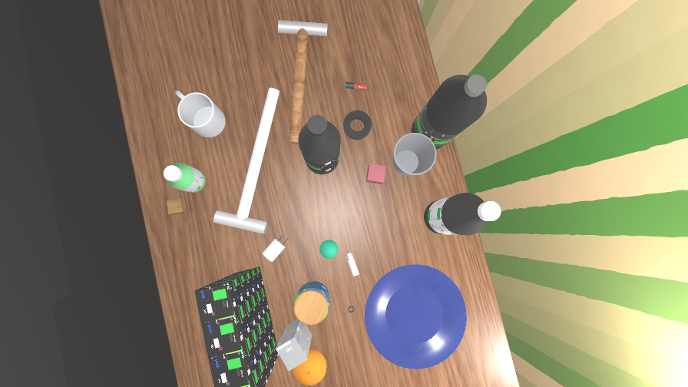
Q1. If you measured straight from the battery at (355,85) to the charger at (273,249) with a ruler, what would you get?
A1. 40.4 cm

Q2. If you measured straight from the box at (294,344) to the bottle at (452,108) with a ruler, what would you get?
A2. 48.3 cm

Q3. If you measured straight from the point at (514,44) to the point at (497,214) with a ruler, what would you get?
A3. 59.3 cm

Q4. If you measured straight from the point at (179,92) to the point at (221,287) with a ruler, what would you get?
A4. 44.7 cm

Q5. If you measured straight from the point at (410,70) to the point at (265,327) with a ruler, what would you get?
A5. 63.9 cm

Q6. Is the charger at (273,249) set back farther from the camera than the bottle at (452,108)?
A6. yes

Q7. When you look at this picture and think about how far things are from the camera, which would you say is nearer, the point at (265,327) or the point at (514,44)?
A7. the point at (265,327)

